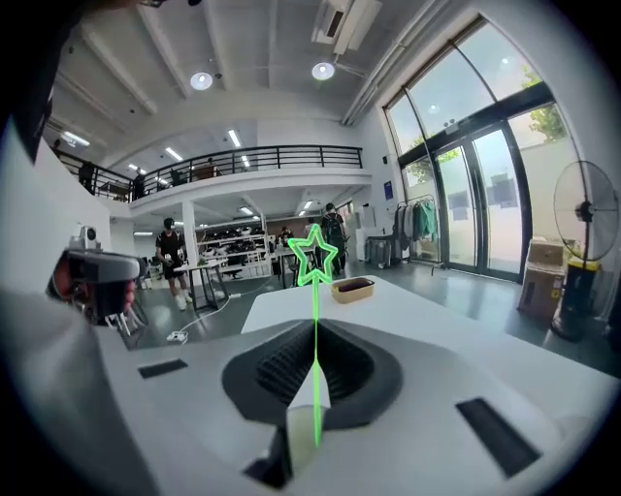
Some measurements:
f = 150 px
### Compute the depth of the spot at (276, 287) in camera coordinates.
1) 3.10 metres 2) 5.72 metres
1

### Tell me which of the spot at (202, 294) and the spot at (253, 314) sits nearer to the lens.
1) the spot at (202, 294) 2) the spot at (253, 314)
2

### Would you say the spot at (410, 314) is behind the spot at (239, 167), depth-wise, from the camera's view?
1) Yes 2) No
2

### Where along the depth axis is the spot at (318, 178), counting from the camera?
1) 4.08 metres 2) 1.97 metres 3) 8.47 metres
1

### What depth does the camera see the spot at (391, 188) at?
1) 1.92 metres 2) 3.55 metres
2

